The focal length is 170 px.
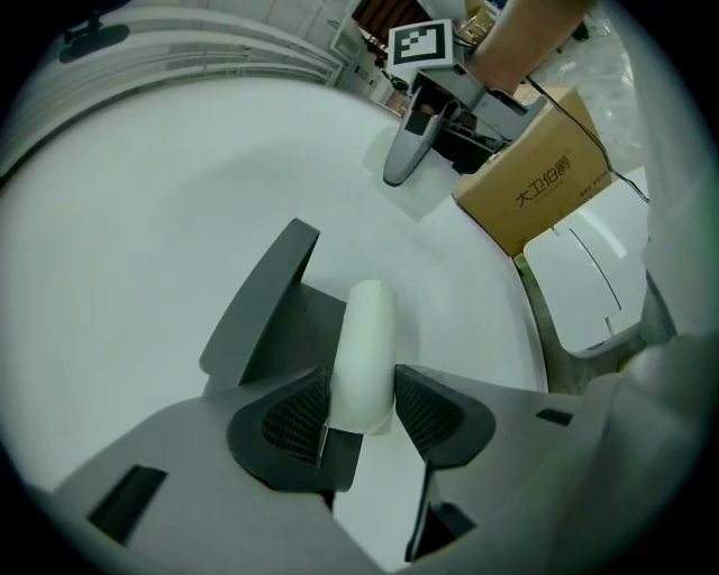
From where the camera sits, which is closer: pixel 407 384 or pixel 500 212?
pixel 407 384

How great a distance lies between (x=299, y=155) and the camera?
326 mm

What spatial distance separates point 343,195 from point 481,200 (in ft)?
2.462

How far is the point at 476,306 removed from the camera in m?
0.361

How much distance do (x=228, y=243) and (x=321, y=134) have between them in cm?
53.6

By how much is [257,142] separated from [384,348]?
0.492 metres

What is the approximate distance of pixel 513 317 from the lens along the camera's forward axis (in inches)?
18.79

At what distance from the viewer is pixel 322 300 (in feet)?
0.600

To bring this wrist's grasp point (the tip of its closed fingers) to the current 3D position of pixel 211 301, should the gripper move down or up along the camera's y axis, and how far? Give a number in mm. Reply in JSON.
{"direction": "up", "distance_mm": 37}

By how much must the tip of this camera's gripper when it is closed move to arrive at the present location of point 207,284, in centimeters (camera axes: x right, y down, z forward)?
(-17.0, -5.4, 3.4)

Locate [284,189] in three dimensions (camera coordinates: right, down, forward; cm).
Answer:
(-13.0, -16.7, 25.5)

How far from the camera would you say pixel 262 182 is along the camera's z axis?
0.241 m

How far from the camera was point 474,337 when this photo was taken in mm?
303

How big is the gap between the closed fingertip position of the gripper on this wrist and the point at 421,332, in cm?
15.9

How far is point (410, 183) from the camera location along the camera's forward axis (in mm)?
180

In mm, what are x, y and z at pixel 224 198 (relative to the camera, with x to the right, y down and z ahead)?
(-201, -130, 195)

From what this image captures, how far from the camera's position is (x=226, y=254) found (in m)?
0.167

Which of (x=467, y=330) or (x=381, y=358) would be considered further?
(x=467, y=330)

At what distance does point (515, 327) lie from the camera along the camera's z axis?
44.8cm

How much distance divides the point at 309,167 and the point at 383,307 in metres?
0.363

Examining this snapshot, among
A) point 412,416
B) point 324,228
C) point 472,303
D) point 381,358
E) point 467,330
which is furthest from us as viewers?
point 472,303

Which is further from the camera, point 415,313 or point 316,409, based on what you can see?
point 415,313

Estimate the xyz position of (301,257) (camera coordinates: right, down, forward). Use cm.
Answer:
(-3.7, -1.8, 10.3)

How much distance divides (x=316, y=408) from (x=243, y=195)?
28.9 cm

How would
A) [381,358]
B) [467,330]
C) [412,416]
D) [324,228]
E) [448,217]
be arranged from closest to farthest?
[412,416]
[381,358]
[324,228]
[467,330]
[448,217]

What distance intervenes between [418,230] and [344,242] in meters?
0.227

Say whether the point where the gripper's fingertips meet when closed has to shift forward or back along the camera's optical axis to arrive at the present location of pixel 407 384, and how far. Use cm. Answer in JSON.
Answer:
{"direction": "back", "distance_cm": 2.9}
